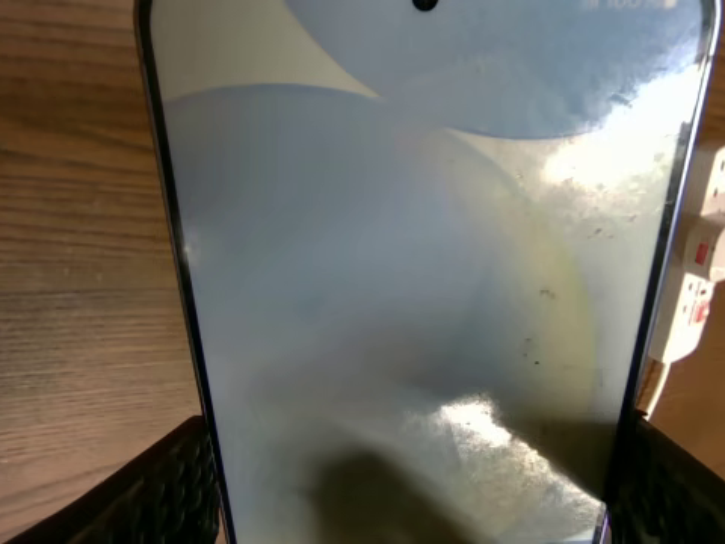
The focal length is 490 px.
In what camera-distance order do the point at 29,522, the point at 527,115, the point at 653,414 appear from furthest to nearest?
1. the point at 653,414
2. the point at 29,522
3. the point at 527,115

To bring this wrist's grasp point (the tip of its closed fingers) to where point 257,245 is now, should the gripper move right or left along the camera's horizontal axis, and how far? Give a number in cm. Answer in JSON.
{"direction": "left", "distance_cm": 2.3}

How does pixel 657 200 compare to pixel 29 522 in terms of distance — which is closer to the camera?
pixel 657 200

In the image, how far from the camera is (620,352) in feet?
0.274

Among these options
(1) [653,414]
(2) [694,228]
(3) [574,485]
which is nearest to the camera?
(3) [574,485]

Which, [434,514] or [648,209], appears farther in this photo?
[434,514]

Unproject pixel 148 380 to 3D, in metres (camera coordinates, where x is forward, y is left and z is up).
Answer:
(0.261, 0.110, -0.056)

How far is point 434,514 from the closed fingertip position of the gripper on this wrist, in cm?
1.7

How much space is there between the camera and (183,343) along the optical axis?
0.858ft

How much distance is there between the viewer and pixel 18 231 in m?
0.213

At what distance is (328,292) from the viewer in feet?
0.274

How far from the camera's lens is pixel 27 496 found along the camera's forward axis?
0.256 meters

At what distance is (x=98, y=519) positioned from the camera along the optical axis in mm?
64

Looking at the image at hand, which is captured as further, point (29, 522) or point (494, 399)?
point (29, 522)

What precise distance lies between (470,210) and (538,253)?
0.53 inches

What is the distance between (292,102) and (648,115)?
0.053 m

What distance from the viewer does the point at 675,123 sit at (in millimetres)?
71

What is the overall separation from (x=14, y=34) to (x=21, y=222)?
0.238 feet

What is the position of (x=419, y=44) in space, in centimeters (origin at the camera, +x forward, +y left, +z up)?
(6.9, -0.8, 3.2)

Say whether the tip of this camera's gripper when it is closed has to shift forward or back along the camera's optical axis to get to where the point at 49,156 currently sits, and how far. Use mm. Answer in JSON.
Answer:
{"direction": "forward", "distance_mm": 113}

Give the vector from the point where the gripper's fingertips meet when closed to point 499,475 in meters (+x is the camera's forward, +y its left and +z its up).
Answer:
(-0.002, -0.021, -0.005)

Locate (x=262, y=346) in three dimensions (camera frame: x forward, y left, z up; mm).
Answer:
(88, 18, -13)

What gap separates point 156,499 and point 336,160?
59 millimetres

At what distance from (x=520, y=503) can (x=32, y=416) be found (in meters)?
0.240

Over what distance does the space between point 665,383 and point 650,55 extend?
55.4cm

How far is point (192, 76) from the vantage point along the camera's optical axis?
0.073 meters

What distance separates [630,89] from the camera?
0.069 m
